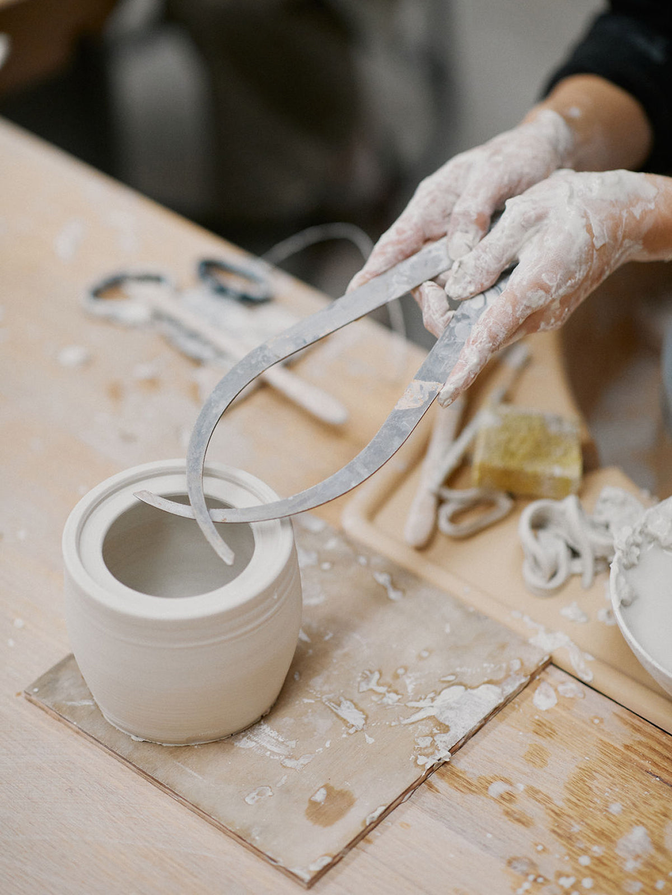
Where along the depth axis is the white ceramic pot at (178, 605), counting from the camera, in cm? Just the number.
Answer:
58.7
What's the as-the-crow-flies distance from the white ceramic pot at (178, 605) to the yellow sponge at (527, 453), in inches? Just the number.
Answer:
10.4
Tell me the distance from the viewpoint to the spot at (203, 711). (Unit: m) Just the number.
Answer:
0.618
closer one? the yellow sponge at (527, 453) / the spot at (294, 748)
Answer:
spot at (294, 748)
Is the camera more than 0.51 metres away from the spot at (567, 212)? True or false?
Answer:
True
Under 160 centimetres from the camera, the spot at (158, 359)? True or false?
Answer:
True
